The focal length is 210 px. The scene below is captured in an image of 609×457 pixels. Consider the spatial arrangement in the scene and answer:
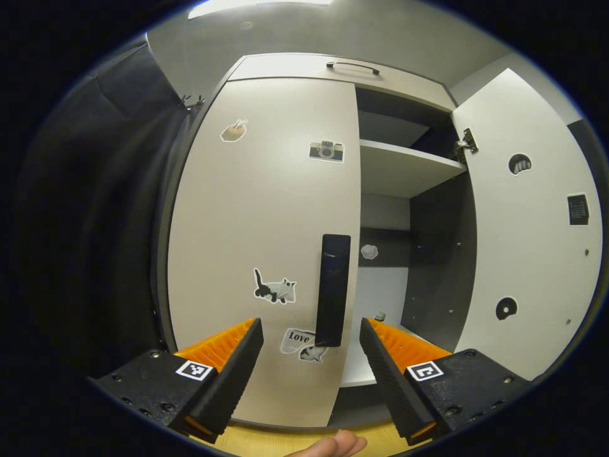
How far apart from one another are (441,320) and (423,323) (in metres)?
0.081

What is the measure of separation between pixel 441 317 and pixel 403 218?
336mm

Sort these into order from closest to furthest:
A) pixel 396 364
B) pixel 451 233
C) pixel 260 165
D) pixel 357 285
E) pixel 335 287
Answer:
pixel 396 364 → pixel 335 287 → pixel 260 165 → pixel 451 233 → pixel 357 285

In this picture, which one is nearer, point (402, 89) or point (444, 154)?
point (402, 89)

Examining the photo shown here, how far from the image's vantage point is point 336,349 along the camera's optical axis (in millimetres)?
220

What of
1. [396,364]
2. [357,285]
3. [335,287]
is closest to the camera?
[396,364]

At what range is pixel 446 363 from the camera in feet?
0.180

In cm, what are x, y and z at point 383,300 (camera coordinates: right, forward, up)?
(23.0, 52.8, -23.9)

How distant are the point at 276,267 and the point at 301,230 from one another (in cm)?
5.7

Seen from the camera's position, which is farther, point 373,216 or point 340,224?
point 373,216

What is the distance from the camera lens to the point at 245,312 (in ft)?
0.727

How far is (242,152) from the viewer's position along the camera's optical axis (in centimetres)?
24.5

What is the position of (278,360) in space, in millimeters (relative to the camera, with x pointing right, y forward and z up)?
(-37, 216, -201)

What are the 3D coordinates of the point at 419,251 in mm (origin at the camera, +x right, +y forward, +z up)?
(310, 482, -70)

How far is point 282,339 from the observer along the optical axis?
0.722 ft

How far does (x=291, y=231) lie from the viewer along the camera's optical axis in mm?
234

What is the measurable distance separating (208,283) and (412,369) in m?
0.234

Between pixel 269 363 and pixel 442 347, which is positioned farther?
pixel 442 347

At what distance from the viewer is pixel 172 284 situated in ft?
0.720

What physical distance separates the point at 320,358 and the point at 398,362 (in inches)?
7.45

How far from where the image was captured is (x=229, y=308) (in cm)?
22.1

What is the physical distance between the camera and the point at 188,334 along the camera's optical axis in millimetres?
213

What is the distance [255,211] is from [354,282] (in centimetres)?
15.0
